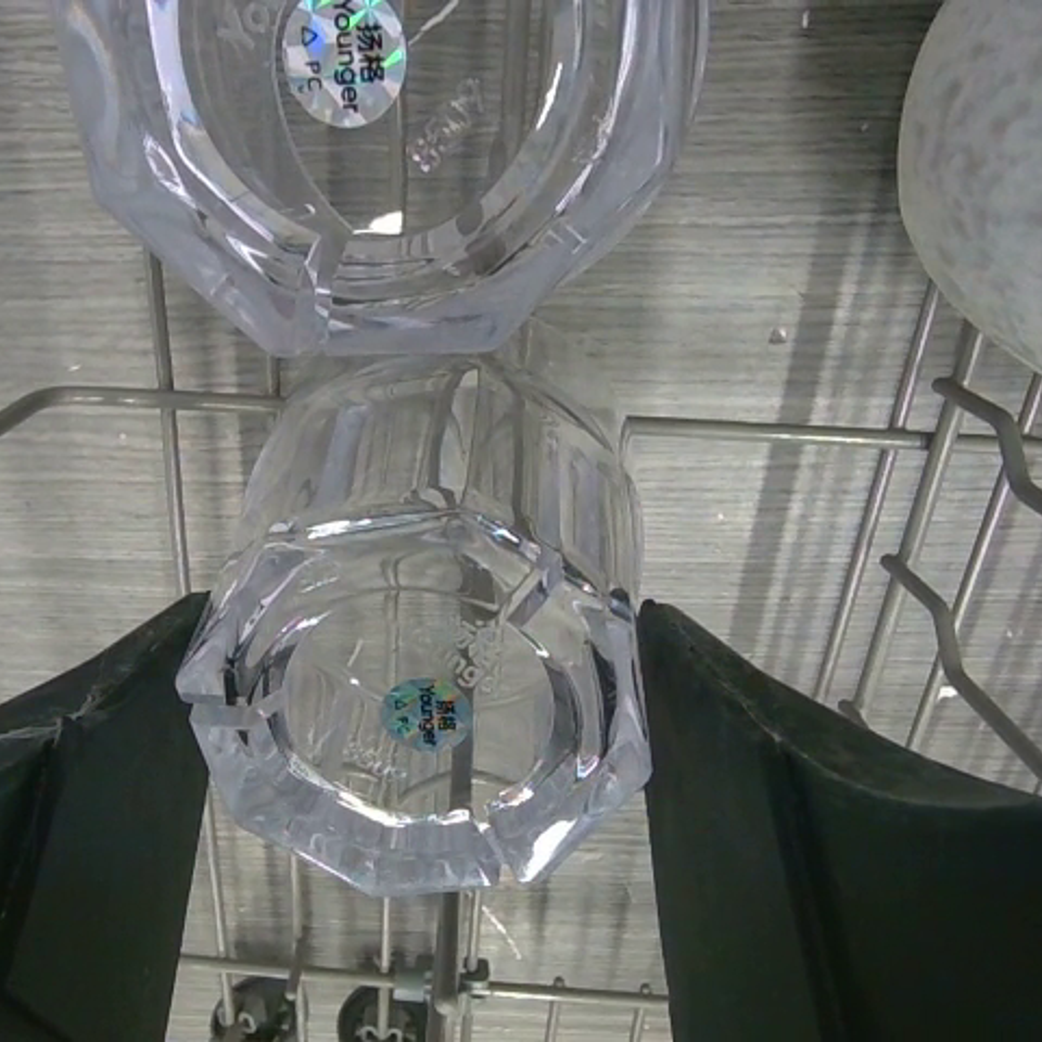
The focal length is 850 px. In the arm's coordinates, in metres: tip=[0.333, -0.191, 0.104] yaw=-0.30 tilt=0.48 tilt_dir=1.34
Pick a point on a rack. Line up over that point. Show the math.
Rack: at (461, 982)
Going straight down, the gripper lands at: (422, 620)
Gap right in the image ~ 0.011 m
Gap up in the image ~ -0.199 m
Image right, in the arm's axes = (cos(yaw), sin(yaw)) = (cos(-0.30), sin(-0.30)) = (0.955, -0.296)
Image up, in the arm's axes = (-sin(yaw), cos(yaw)) = (0.296, 0.955)
Move = gap right * image right + gap up * image up = 0.011 * (0.955, -0.296) + (-0.199) * (0.296, 0.955) = (-0.048, -0.193) m
Goal = tip + move = (0.333, -0.191) + (-0.048, -0.193) = (0.285, -0.384) m
Distance to move = sqrt((-0.048)**2 + (-0.193)**2) = 0.199 m
Lined up to begin with (within 0.02 m)? 0.199 >= 0.02, so no
